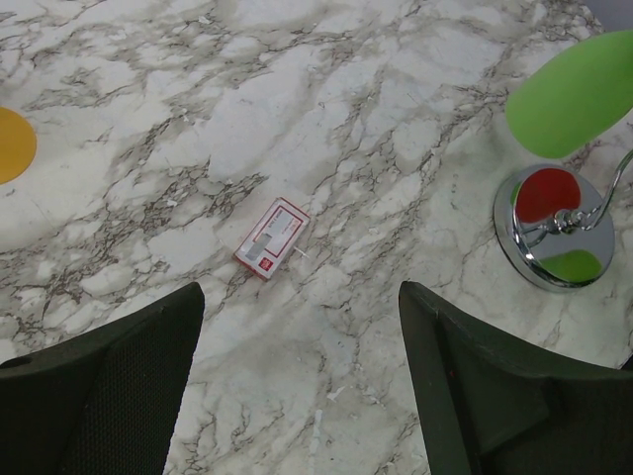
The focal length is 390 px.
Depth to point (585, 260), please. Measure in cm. 41.3 cm.
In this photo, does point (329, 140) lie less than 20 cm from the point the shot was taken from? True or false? False.
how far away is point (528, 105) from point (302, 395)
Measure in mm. 323 mm.
